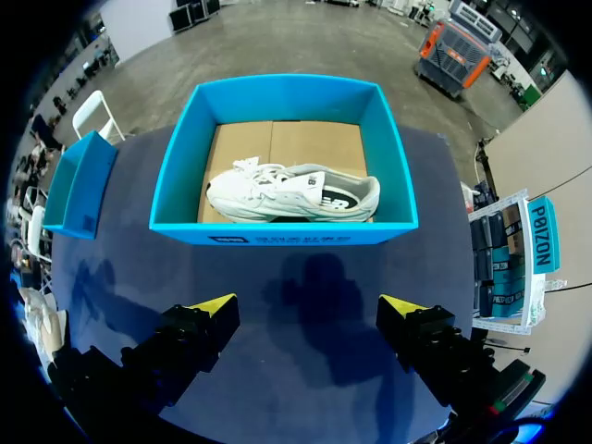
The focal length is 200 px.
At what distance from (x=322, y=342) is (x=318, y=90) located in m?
0.491

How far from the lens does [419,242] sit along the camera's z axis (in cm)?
38.0

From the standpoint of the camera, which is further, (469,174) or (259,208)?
(469,174)

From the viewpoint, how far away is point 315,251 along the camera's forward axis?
1.172 ft

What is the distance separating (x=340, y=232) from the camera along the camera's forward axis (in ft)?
0.802

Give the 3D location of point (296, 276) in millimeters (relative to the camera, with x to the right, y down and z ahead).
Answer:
(-23, 88, 344)

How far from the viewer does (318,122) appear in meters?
0.416

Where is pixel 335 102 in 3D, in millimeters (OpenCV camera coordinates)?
(57, -269, 354)

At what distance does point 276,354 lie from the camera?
1.005ft

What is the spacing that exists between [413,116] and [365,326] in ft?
6.545

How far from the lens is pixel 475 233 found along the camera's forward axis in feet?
3.299

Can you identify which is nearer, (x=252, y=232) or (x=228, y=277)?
(x=252, y=232)

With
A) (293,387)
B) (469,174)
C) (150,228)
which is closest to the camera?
(150,228)

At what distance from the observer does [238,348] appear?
0.992 ft

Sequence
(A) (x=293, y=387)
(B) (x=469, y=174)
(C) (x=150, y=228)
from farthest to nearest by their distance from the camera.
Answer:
(B) (x=469, y=174), (A) (x=293, y=387), (C) (x=150, y=228)

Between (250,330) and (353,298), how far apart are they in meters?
0.204

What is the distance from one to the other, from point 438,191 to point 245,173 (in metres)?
0.453

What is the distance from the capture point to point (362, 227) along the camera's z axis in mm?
228

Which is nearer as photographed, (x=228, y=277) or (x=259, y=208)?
(x=259, y=208)

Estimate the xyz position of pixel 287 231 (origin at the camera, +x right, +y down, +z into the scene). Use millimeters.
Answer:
(-26, 5, 232)

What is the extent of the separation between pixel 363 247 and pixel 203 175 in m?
0.365

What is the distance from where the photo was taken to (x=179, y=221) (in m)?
0.281

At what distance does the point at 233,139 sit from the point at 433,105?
7.929 ft
